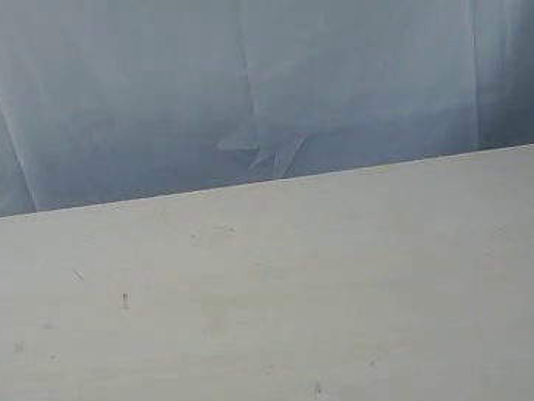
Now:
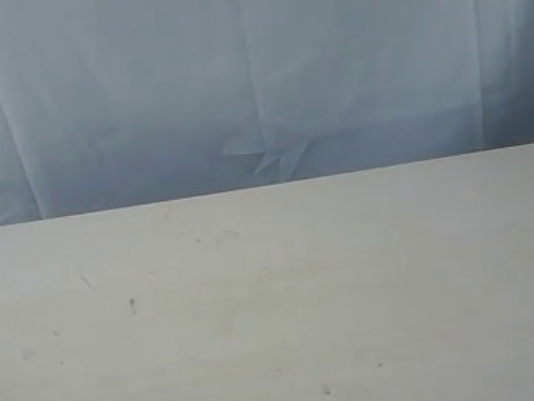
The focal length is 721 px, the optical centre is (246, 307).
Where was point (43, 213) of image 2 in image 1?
[37, 205]
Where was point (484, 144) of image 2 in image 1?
[479, 144]
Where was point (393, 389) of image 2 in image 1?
[386, 389]
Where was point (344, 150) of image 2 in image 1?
[339, 148]
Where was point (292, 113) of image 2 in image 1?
[288, 110]
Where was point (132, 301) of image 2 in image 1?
[126, 296]
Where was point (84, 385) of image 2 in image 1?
[77, 380]
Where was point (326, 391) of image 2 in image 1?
[319, 389]
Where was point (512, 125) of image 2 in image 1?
[507, 126]
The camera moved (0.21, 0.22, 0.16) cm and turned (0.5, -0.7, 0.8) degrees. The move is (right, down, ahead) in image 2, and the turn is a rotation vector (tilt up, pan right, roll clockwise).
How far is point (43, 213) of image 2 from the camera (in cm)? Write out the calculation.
Match in image 1: (37, 205)
Lens distortion: small
Corrected for the turn = (37, 205) rotated by (-0.5, 0.7, -0.8) degrees = (45, 215)
Disparity in x = 45 - 43 = 2 px, too small to triangulate
Estimated depth: about 75.8 cm
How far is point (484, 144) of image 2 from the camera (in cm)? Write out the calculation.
Match in image 1: (479, 144)
Lens distortion: small
Corrected for the turn = (479, 144) rotated by (-0.5, 0.7, -0.8) degrees = (486, 147)
Disparity in y = 147 - 144 = 3 px, too small to triangulate
Estimated depth: about 72.0 cm
